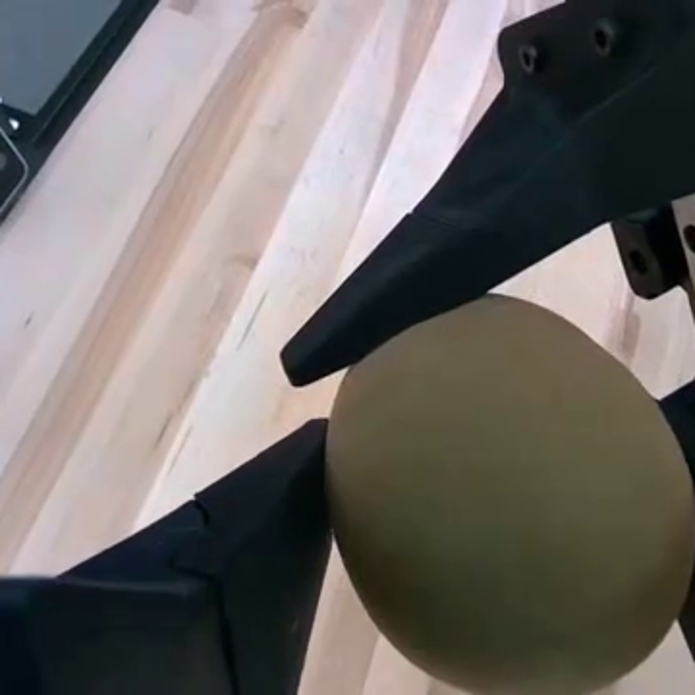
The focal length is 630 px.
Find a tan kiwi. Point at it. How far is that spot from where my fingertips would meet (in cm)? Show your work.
Where the fingertips would meet: at (500, 451), depth ≈ 10.9 cm
Tan kiwi: at (508, 479), depth ≈ 7.3 cm
Ahead = object depth - fingertip depth = 7.3 - 10.9 = -3.6 cm
Right of the fingertips ≈ -0.3 cm
Down from the fingertips ≈ -0.3 cm
Total distance = √(ahead² + right² + down²) = √((-3.6)² + (-0.3)² + (-0.3)²) = 3.6 cm
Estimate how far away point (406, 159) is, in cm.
43.0
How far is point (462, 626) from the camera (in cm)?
7.6
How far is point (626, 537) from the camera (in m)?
0.073
